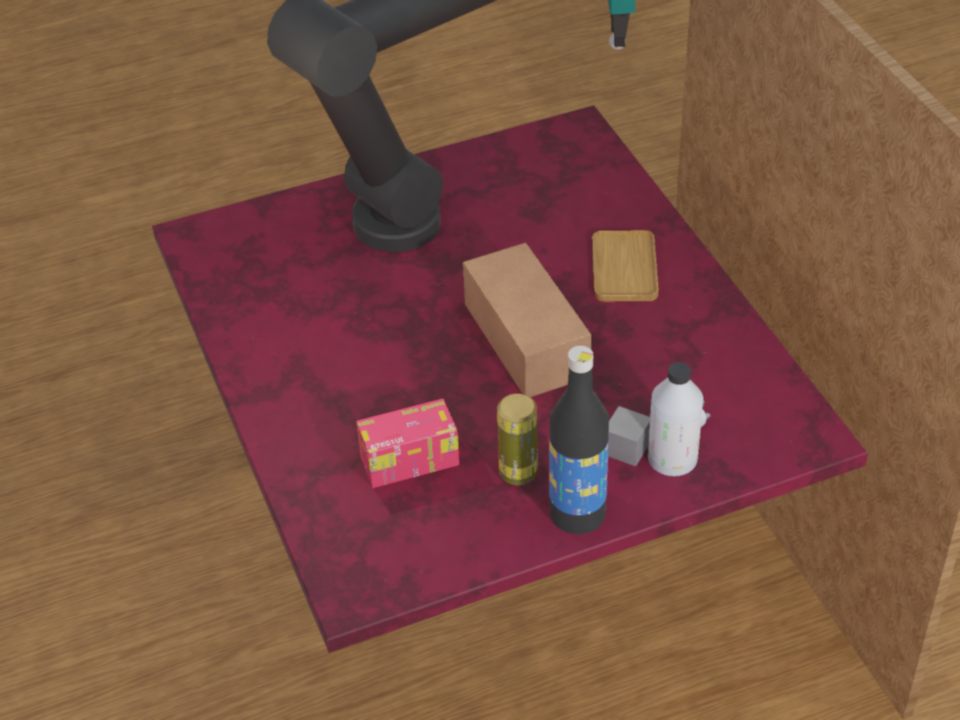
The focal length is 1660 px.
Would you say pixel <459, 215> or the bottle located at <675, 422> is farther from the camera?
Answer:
pixel <459, 215>
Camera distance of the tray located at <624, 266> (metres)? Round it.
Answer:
about 2.6 m
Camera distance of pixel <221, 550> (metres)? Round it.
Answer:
about 3.2 m
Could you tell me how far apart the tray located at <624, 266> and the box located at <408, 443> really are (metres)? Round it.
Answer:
about 0.5 m
